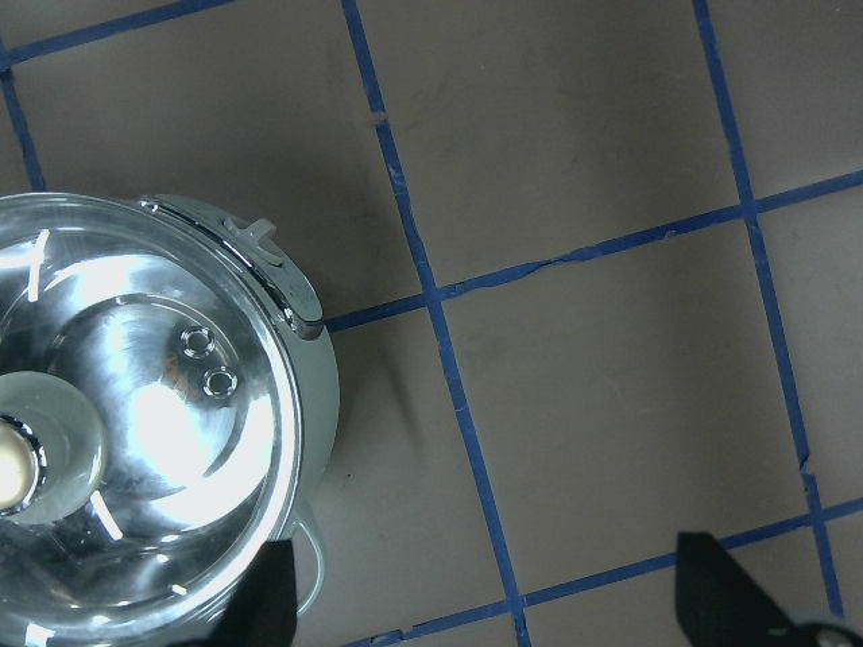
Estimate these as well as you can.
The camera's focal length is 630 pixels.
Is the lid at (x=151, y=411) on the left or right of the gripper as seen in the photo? Left.
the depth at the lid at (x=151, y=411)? 16.0 inches.
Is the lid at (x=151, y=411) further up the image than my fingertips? Yes.
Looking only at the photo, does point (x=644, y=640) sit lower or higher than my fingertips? Lower.
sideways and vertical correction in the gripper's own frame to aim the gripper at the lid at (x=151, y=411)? 7.7 inches to the left, 1.0 inches down.
